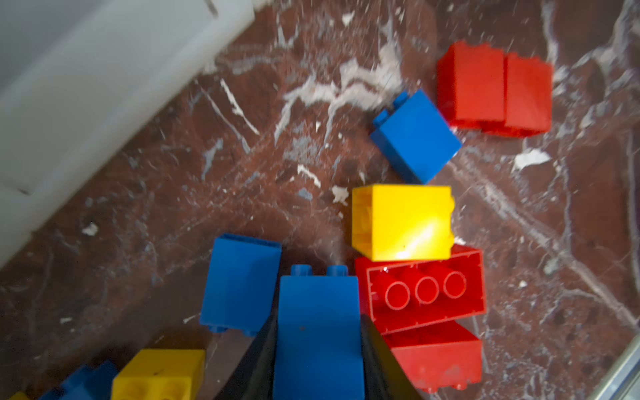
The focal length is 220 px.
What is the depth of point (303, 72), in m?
0.126
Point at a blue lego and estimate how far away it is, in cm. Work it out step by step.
Position in the image: (414, 138)
Endpoints: (394, 112), (440, 170)
Apparent size = √((440 − 394)² + (170 − 112)²) = 74 px
Actual size ≈ 3.9 cm
Depth = focal length × actual size ÷ apparent size = 220 × 3.9 ÷ 74 = 11.6 cm
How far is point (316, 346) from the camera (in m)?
0.085
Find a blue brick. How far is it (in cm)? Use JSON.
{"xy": [245, 259], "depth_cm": 10.6}
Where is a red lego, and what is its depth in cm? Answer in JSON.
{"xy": [412, 293], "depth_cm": 11.5}
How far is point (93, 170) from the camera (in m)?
0.088
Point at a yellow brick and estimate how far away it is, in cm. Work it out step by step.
Position in the image: (401, 222)
Endpoints: (352, 222), (450, 222)
Apparent size = 450 − 352 = 98 px
Actual size ≈ 4.7 cm
Depth = focal length × actual size ÷ apparent size = 220 × 4.7 ÷ 98 = 10.6 cm
